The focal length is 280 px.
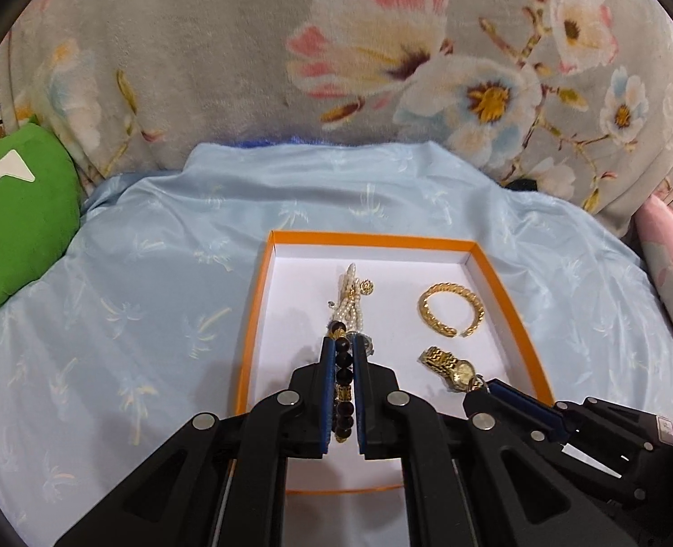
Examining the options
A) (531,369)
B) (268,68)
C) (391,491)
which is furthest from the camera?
(268,68)

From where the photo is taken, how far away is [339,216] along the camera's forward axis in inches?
11.28

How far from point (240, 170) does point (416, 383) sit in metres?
0.28

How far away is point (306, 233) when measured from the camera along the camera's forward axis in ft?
0.81

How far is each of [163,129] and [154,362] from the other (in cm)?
29.7

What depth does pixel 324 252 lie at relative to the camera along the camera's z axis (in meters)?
0.26

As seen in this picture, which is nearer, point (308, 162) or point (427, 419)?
point (427, 419)

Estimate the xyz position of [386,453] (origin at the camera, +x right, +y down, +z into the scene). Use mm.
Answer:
(14, 52, 66)

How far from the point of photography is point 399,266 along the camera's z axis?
0.867ft

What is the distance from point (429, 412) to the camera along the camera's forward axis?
70mm

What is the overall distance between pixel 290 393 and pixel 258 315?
11.7 centimetres

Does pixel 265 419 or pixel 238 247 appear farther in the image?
pixel 238 247

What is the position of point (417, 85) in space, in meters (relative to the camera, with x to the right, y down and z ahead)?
(0.098, -0.230, 0.271)

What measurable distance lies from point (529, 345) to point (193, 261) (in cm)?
30.9

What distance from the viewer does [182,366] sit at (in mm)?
171

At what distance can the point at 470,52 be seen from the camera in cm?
22.2

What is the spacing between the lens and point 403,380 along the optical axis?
182mm

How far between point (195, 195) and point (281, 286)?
0.17 meters

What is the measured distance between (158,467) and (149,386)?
0.14m

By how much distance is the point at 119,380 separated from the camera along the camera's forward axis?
0.486ft

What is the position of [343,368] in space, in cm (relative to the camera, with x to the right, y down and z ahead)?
(0.3, 4.3, 12.0)

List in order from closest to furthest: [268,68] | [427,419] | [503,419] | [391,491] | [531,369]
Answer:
[427,419] < [503,419] < [391,491] < [531,369] < [268,68]

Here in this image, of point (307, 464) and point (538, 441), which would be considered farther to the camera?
point (307, 464)
